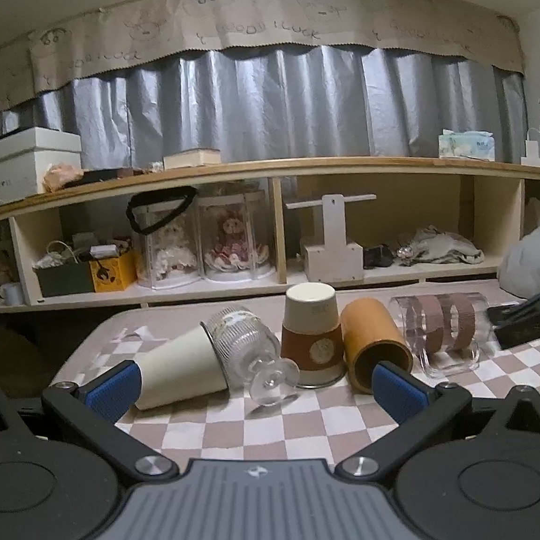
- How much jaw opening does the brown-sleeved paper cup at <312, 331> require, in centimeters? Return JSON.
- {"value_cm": 6.8}
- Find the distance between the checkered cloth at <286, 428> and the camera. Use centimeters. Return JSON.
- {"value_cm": 32.5}
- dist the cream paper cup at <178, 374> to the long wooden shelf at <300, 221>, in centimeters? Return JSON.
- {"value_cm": 66.1}
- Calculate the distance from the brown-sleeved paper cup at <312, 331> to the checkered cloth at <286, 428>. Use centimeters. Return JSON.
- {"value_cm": 10.6}
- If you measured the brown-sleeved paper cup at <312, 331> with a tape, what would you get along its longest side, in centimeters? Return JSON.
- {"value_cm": 12.0}
